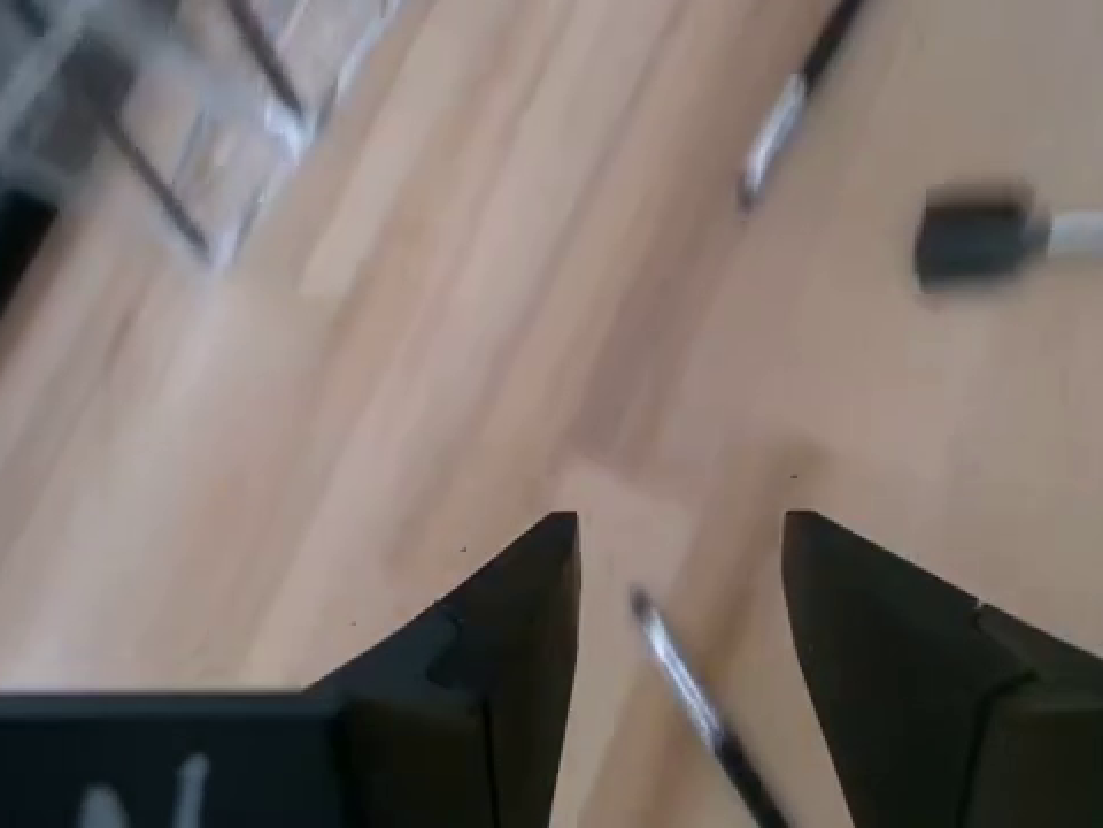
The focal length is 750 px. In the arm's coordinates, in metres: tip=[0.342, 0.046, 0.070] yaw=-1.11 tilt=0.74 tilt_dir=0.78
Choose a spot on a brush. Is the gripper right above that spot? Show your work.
Brush: at (697, 704)
Where the gripper would land: (756, 606)
Offset right in the picture ≈ -0.016 m
Offset up in the picture ≈ -0.022 m
Picture right, in the arm's axes = (cos(yaw), sin(yaw)) = (cos(-1.11), sin(-1.11)) = (0.445, -0.896)
Picture up, in the arm's axes = (-sin(yaw), cos(yaw)) = (0.896, 0.445)
Move = offset right × picture right + offset up × picture up = -0.016 × (0.445, -0.896) + (-0.022) × (0.896, 0.445) = (-0.027, 0.005) m
Goal = tip + move = (0.342, 0.046) + (-0.027, 0.005) = (0.315, 0.051) m
Distance to move = √((-0.027)² + 0.005²) = 0.027 m
Lined up (within 0.02 m)? 0.027 ≥ 0.02, so no
